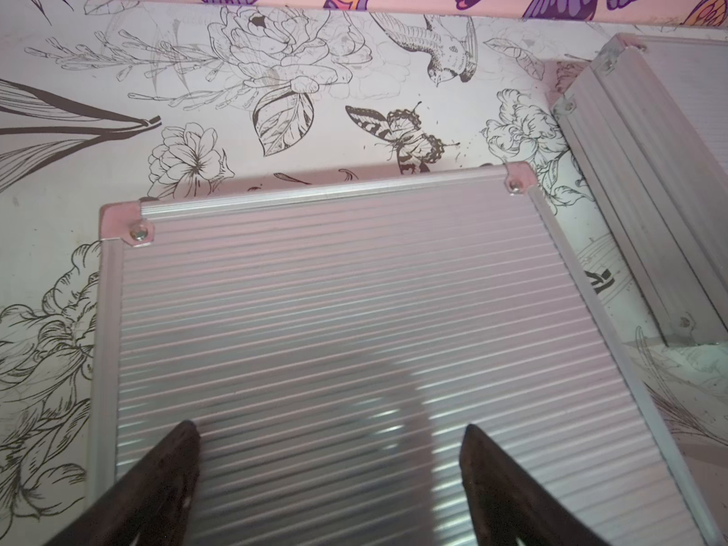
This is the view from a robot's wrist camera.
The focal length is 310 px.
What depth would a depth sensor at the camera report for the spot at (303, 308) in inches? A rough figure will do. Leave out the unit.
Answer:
5
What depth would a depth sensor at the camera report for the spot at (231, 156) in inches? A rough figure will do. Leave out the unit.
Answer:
8
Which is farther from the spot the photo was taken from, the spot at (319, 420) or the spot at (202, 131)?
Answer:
spot at (202, 131)
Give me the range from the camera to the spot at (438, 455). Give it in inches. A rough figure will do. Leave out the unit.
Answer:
4
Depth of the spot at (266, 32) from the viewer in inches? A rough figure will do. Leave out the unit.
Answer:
10
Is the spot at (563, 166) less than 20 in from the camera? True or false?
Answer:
true
